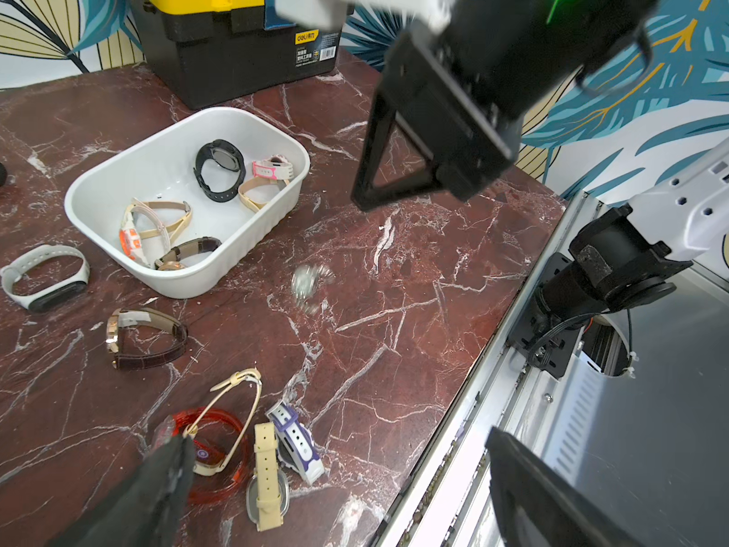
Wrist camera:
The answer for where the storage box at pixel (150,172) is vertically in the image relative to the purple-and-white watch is up.
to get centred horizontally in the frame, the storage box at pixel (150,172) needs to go right.
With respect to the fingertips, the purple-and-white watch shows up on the left side of the frame.
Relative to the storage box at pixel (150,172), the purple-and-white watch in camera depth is closer.
